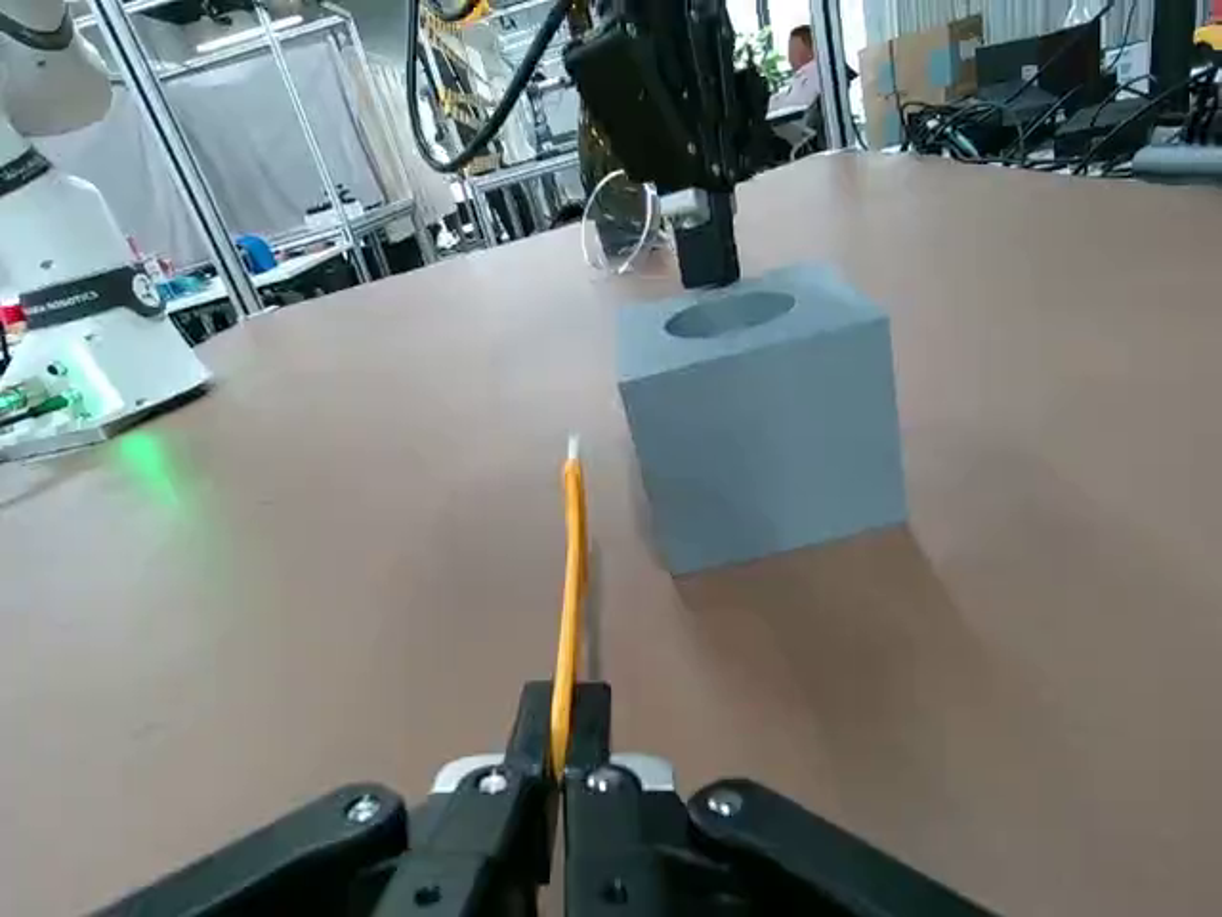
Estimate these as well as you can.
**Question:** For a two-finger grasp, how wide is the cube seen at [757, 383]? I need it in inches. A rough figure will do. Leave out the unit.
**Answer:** 3

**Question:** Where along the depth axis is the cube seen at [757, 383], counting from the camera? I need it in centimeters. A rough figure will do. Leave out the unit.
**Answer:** 24

